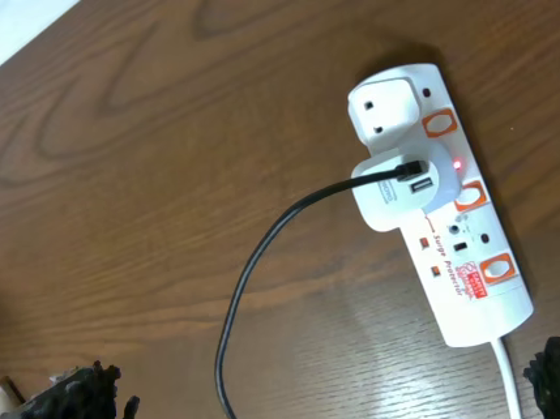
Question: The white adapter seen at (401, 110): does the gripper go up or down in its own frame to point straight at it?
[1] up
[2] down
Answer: [1]

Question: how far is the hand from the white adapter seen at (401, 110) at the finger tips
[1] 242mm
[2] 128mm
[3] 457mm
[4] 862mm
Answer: [1]

